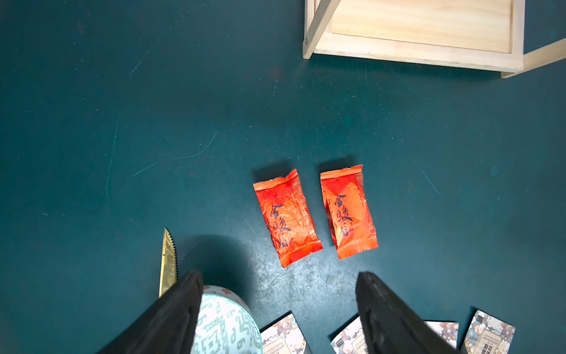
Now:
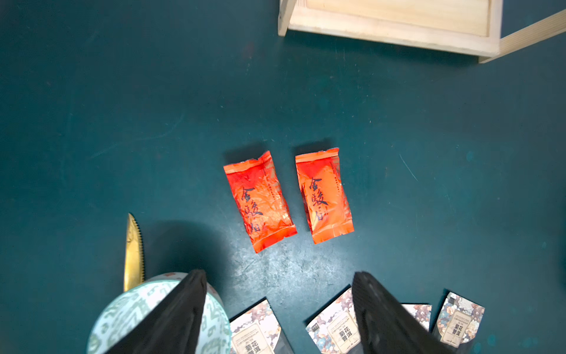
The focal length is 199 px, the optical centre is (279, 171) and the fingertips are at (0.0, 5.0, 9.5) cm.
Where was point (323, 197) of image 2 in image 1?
[347, 213]
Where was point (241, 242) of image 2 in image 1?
[268, 256]
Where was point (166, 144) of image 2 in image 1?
[199, 162]
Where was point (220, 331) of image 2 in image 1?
[249, 344]
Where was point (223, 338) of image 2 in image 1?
[254, 351]
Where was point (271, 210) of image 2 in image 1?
[298, 226]
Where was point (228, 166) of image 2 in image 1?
[257, 183]
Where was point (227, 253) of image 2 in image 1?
[254, 266]
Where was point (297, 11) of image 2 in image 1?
[323, 37]
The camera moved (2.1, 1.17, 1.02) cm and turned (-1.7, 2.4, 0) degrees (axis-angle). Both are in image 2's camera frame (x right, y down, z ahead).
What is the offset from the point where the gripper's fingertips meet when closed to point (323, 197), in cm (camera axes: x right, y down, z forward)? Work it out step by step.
In image 1: (347, 213)
Lens distortion: small, but non-square pixels can throw off triangulation
Depth ~ 23.4 cm
Right of the camera ~ 5.1 cm
Down from the camera ~ 2.9 cm
Offset = (right, down, depth) - fingertips = (5.1, 2.9, 23.4) - (0.0, 5.0, 9.5) = (5.1, -2.1, 13.9) cm
Would closing now pinch that exact spot? no
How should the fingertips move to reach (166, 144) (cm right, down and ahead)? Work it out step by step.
In image 1: (199, 162)
Lens distortion: small
With the camera's turn undone = (199, 162) rotated by (1.7, -2.4, 0) degrees = (189, 156)
Parallax in x = 189 - 166 = 23 px
Pixels from centre = 189 - 279 = -90 px
Depth = (focal length * move right - pixels from centre * move ahead) / parallax = (199 * 2.1 - (-90) * 1.02) / 23 = (417.9 - (-91.8)) / 23 = 509.7 / 23 = 22.2 cm
Right of the camera ~ -12.7 cm
Down from the camera ~ -2.8 cm
Offset = (right, down, depth) - fingertips = (-12.7, -2.8, 22.2) - (0.0, 5.0, 9.5) = (-12.7, -7.8, 12.7) cm
Would closing now pinch that exact spot? no
